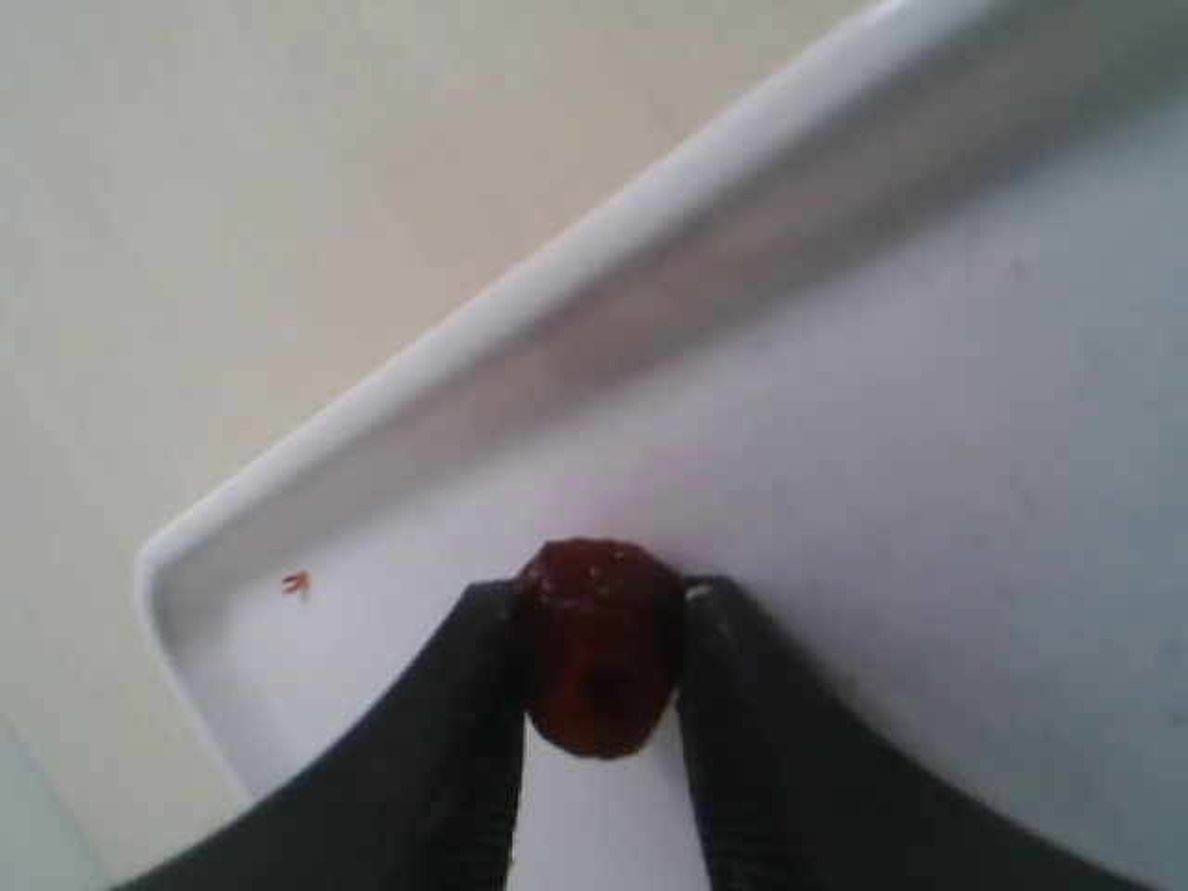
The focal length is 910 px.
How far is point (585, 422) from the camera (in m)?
0.123
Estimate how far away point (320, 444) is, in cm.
14.8
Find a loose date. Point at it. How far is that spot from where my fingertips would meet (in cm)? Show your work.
Where the fingertips would meet: at (603, 647), depth ≈ 12.0 cm
Loose date: at (596, 646), depth ≈ 11.1 cm
Ahead = object depth − fingertip depth = 11.1 − 12.0 = -0.9 cm
Right of the fingertips ≈ -0.1 cm
Down from the fingertips ≈ -0.2 cm
Straight-line distance = √(ahead² + right² + down²) = √((-0.9)² + (-0.1)² + (-0.2)²) = 0.9 cm
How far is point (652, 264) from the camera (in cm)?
10.7
